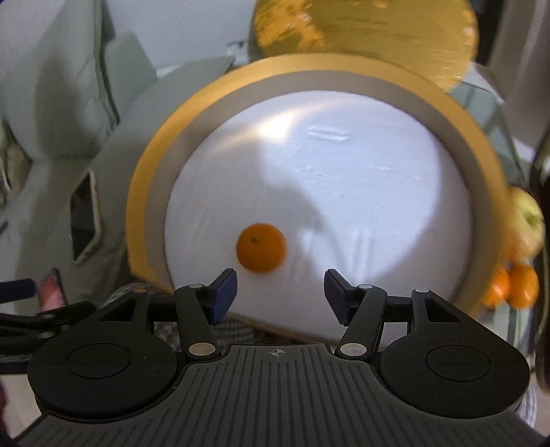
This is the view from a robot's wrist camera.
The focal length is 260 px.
How far into the scene is the surface at (214, 118), counting from the camera?
a: 6.8 inches
b: 12.8 inches
c: 45.1 inches
d: 24.0 inches

b

How far into the scene is the surface at (323, 173), counting from the camera?
a: 10.8 inches
b: 19.6 inches
c: 35.5 inches

a

How far into the scene is the surface at (98, 115), counting from the camera?
a: 29.6 inches
b: 16.7 inches

b

